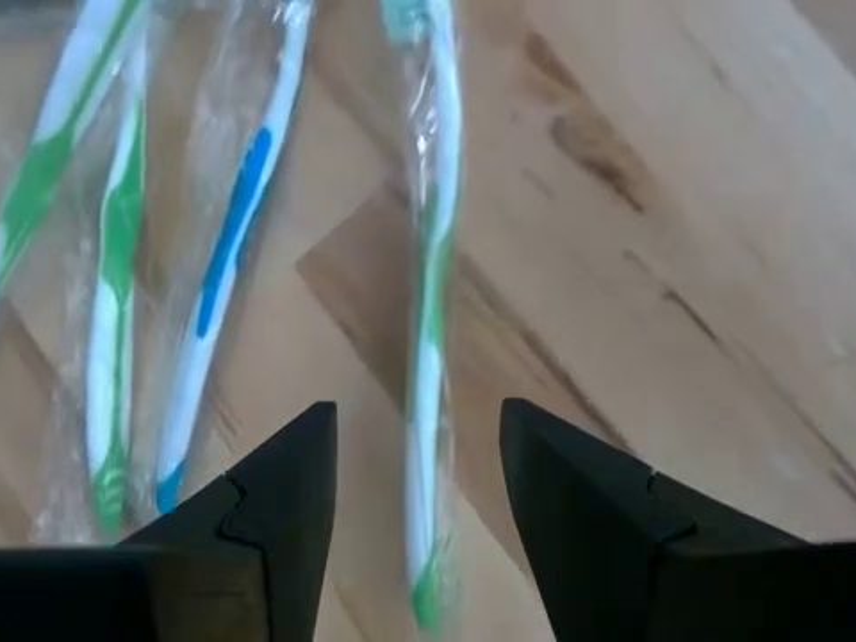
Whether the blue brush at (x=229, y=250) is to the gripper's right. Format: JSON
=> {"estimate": false}
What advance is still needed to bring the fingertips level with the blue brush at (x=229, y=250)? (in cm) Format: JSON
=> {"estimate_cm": 6.1}
